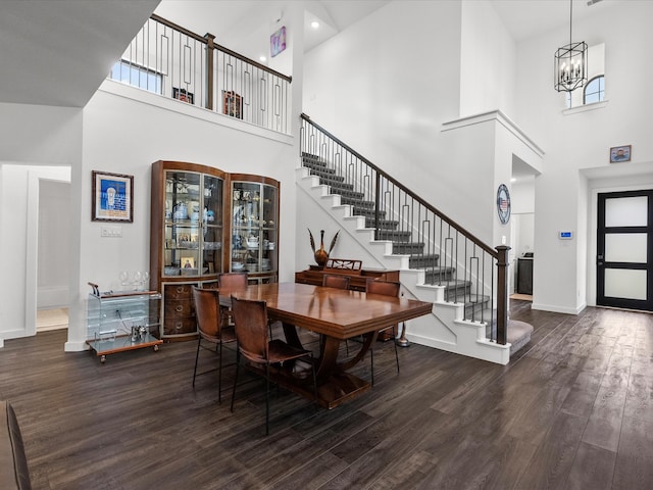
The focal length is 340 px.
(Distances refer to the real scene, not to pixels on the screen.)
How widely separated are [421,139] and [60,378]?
599cm

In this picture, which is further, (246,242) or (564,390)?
(246,242)

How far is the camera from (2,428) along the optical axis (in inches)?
52.9

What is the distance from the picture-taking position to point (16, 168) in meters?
4.23

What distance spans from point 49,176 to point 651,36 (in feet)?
32.0

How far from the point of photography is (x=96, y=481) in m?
1.82

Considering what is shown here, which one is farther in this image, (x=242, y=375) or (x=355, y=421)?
(x=242, y=375)

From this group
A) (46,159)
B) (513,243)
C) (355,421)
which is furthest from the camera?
(513,243)

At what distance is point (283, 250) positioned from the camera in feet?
19.4

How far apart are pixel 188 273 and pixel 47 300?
3613 millimetres

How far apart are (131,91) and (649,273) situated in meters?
9.34

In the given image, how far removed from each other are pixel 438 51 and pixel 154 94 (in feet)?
15.3

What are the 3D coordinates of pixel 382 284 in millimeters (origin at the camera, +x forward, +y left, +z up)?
(3426, -556, -393)

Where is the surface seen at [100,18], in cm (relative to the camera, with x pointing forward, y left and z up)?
(220, 145, 145)

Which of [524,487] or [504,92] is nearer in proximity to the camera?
[524,487]

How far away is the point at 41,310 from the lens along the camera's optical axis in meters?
5.87

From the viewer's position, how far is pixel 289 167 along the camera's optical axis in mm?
6035

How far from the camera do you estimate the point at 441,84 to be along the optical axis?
589 centimetres

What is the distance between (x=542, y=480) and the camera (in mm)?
1917

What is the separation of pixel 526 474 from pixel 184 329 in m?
3.76

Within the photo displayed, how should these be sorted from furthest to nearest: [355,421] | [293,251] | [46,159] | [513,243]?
[513,243] → [293,251] → [46,159] → [355,421]

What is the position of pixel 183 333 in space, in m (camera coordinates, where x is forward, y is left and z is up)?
(4.30, 1.80, -1.11)

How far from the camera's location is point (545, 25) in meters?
6.89
